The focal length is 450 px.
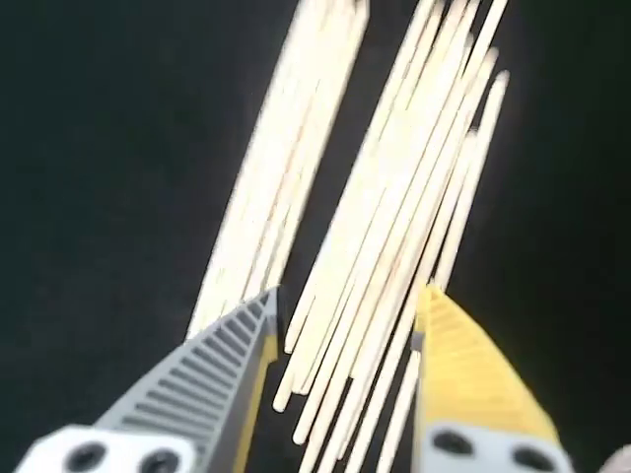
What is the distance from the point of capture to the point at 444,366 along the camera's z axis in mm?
99

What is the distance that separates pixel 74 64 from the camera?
0.656ft

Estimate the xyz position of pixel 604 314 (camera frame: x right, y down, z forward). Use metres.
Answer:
(0.130, 0.036, 0.195)

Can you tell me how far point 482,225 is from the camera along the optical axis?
19.6cm

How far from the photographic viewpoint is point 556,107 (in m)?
0.20

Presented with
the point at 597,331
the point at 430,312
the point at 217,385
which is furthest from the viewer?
the point at 597,331

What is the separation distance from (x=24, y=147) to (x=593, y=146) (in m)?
0.25

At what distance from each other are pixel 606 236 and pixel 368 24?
0.14 metres

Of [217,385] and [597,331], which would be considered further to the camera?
[597,331]

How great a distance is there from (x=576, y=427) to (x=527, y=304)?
0.189ft

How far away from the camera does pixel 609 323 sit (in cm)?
19.5

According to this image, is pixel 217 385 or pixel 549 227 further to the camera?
pixel 549 227

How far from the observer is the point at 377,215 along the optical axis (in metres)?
0.20

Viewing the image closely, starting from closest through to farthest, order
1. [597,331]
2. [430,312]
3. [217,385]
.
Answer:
[217,385], [430,312], [597,331]

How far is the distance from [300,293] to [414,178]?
0.232 ft

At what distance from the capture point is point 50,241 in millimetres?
198

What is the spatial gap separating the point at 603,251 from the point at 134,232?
205 millimetres

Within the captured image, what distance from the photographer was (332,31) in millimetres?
197

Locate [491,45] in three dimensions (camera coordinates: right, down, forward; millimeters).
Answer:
(81, -81, 196)

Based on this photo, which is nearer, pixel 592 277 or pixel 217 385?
pixel 217 385

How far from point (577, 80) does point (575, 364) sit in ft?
0.41

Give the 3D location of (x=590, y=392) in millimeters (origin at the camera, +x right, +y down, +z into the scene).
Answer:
(124, 70, 195)

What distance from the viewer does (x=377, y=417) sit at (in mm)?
196
